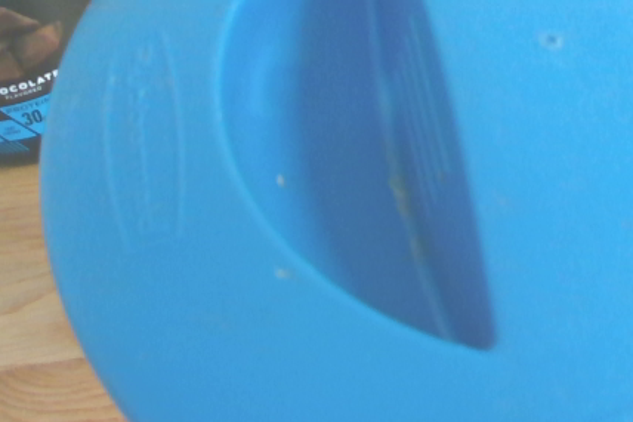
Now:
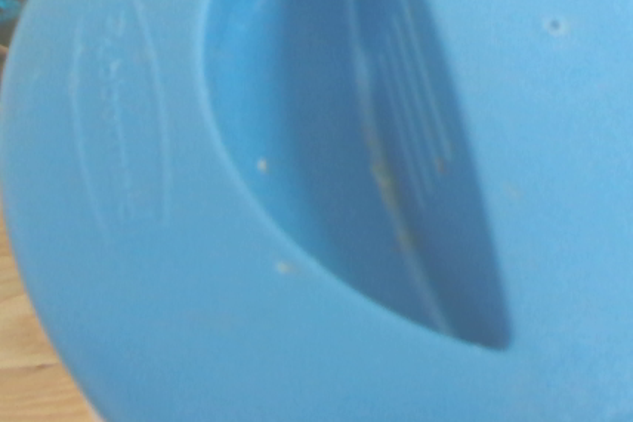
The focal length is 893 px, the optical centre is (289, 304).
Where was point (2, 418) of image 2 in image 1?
[57, 411]
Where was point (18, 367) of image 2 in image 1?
[69, 358]
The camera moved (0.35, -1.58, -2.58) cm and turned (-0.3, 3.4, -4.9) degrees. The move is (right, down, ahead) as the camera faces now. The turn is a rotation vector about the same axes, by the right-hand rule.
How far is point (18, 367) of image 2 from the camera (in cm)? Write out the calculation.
Match in image 1: (69, 358)
Lens distortion: small
Without the rotation = (69, 358) rotated by (0.3, -3.4, 4.9) degrees = (8, 333)
Shift in y = 333 - 367 = -34 px
Pixels from centre = 333 - 304 = 29 px
Depth = (focal length × move down - pixels from centre × move ahead) / shift = (893 × (-1.58) - 29 × (-2.58)) / (-34) = (-1410.94 - (-74.82)) / (-34) = -1336.12 / (-34) = 39.3 cm
